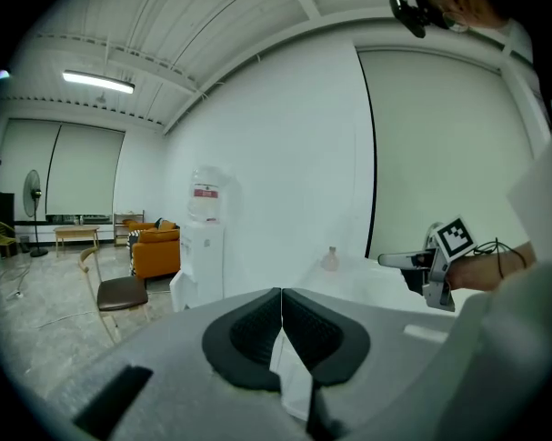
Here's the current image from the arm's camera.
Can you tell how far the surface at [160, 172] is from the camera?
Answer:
2.672 m
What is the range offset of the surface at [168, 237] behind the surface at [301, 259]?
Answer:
0.589 m
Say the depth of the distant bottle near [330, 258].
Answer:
0.582 m
